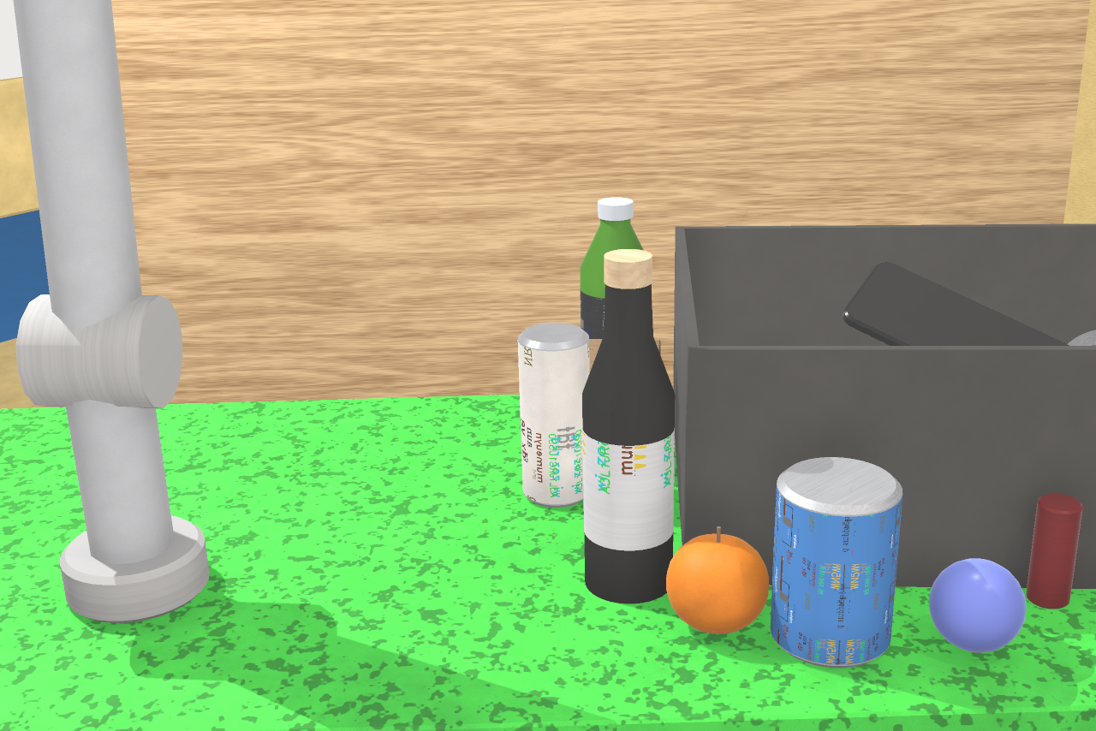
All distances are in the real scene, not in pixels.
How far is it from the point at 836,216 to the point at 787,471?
2.404ft

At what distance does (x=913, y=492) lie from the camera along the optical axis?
85.4cm

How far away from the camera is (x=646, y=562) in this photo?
2.814 feet

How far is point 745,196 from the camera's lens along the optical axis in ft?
4.787

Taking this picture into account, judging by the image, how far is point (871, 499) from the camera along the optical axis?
2.493ft

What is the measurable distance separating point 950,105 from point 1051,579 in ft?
2.400

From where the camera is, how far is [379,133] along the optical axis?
56.19 inches

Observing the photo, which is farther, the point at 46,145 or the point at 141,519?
the point at 141,519

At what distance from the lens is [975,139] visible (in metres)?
1.441

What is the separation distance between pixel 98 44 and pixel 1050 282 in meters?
0.769

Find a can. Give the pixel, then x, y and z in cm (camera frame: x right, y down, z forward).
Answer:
[835, 561], at (16.8, 11.4, 76.3)

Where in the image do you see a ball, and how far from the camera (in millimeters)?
[977, 605], 776 millimeters

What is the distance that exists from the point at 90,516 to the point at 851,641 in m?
0.491

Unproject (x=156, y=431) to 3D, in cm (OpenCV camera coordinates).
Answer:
(-25.7, 4.3, 85.7)

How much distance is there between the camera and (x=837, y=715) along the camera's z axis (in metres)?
0.751

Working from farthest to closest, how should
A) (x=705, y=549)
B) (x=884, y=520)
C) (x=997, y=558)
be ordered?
(x=997, y=558) → (x=705, y=549) → (x=884, y=520)

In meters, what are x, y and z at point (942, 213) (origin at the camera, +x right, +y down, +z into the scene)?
(0.443, -0.171, 1.470)

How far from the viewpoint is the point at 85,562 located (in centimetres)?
86.5
